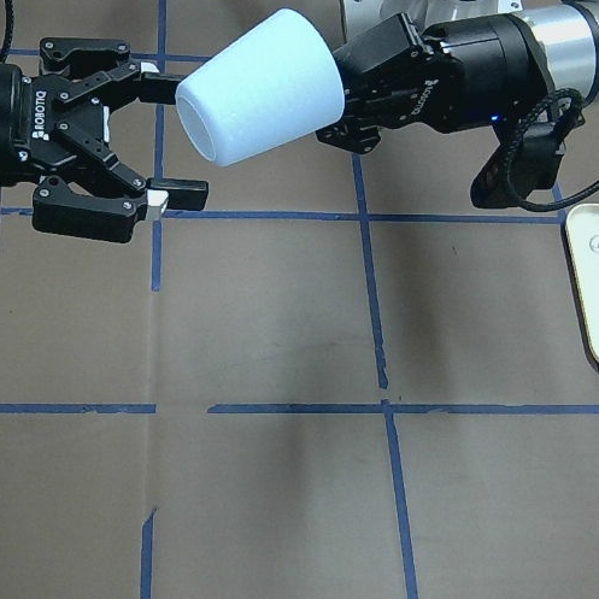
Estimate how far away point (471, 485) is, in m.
0.830
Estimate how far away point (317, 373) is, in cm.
87.8
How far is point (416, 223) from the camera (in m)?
0.982
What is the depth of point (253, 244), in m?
0.952
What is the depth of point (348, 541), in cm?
79.6
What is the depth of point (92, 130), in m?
0.516
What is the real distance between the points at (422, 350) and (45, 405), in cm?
40.1
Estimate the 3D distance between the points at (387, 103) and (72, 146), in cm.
21.5
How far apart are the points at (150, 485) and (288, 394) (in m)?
0.168
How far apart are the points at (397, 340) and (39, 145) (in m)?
0.519
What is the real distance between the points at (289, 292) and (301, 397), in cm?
12.6
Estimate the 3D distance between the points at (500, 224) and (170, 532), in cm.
52.1
